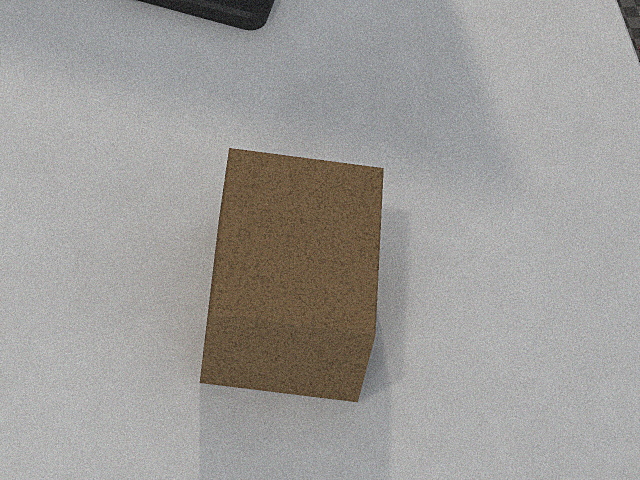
The camera is separated from the spot at (257, 221) by thirty inches.
Going straight from the spot at (245, 288) to the spot at (357, 167) covers three inches.
The z-distance from the camera to the box seen at (294, 276) is thirty inches.
The spot at (357, 167) sits thirty-one inches from the camera.
Of the spot at (142, 32) and the spot at (245, 288), the one sitting further away is the spot at (142, 32).
